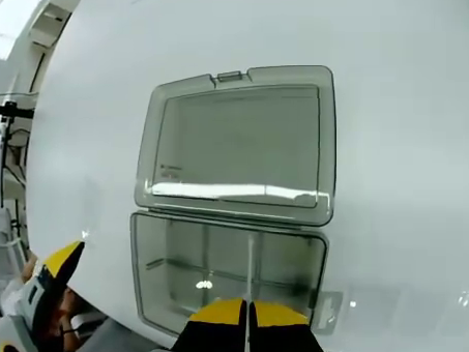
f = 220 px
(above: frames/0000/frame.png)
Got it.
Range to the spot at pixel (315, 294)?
0.156 m

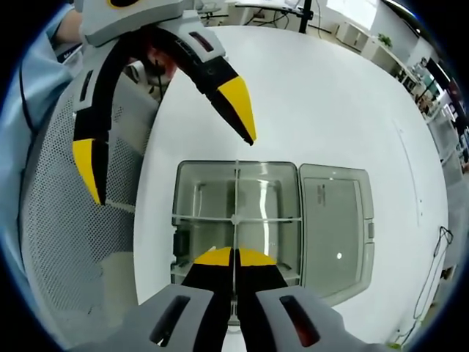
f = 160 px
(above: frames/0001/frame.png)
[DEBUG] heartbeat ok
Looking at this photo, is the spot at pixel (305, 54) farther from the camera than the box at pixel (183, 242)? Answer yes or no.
yes

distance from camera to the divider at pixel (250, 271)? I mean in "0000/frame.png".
0.177 m

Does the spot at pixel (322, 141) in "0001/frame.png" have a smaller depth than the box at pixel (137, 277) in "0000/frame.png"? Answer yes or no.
no

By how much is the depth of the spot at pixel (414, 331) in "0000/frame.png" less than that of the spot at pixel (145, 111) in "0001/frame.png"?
0.097 m

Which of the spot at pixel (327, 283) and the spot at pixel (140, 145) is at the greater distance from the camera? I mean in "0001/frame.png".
the spot at pixel (140, 145)

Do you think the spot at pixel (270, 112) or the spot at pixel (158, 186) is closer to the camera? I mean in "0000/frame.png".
the spot at pixel (270, 112)

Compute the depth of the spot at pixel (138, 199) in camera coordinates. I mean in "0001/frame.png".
0.180 m

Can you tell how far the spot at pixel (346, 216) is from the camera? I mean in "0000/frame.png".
0.155 m

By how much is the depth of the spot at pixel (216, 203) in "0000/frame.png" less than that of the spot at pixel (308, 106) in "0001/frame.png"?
0.062 m

